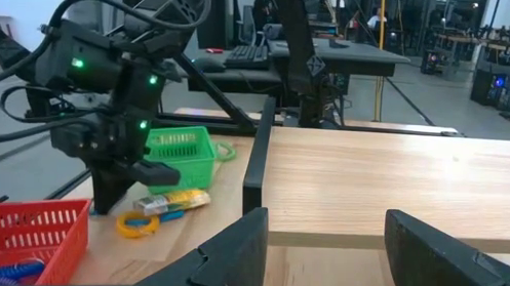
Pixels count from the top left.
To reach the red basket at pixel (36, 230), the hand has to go left.
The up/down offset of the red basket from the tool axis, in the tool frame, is 14.7 centimetres down.
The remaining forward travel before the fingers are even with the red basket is 22.9 centimetres.
